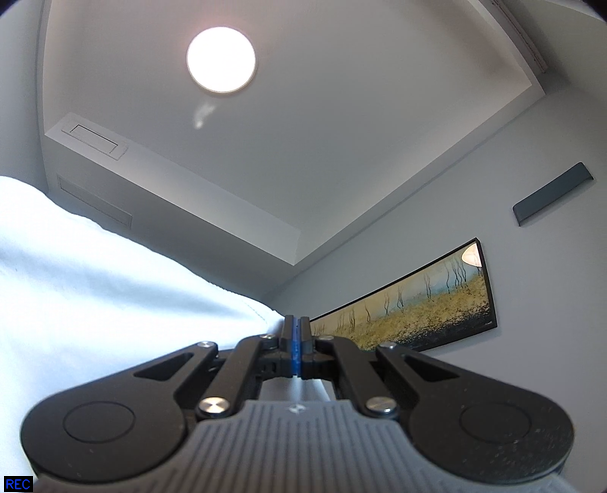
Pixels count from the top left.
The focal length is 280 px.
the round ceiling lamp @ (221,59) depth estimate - 1.32 m
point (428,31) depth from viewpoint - 1.00 m
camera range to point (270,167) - 1.99 m
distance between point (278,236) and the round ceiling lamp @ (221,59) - 1.51 m
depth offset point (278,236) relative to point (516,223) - 1.52 m
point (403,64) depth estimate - 1.20 m
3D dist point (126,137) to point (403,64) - 2.11 m
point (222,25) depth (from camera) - 1.16 m
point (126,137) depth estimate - 1.91 m
